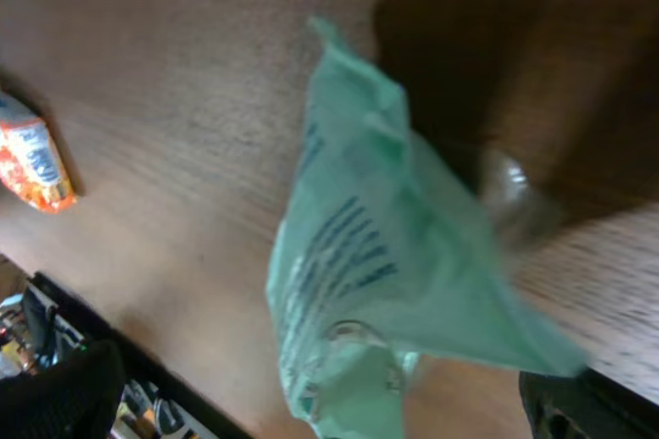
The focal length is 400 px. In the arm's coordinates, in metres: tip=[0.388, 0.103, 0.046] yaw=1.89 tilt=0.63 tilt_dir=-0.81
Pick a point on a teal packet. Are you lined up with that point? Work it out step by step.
Teal packet: at (389, 292)
Going straight down, the gripper lands at: (316, 363)
Error right in the image: about 0.013 m
Error up in the image: about 0.025 m
Image right, in the arm's axes = (cos(yaw), sin(yaw)) = (cos(1.89), sin(1.89)) = (-0.314, 0.949)
Image up, in the arm's axes = (-sin(yaw), cos(yaw)) = (-0.949, -0.314)
Move = error right * image right + error up * image up = 0.013 * (-0.314, 0.949) + 0.025 * (-0.949, -0.314) = (-0.028, 0.004) m
Target = tip + move = (0.388, 0.103) + (-0.028, 0.004) = (0.360, 0.107) m
Distance to move = sqrt((-0.028)^2 + 0.004^2) = 0.028 m
Lined up (within 0.02 m)? 0.028 >= 0.02, so no
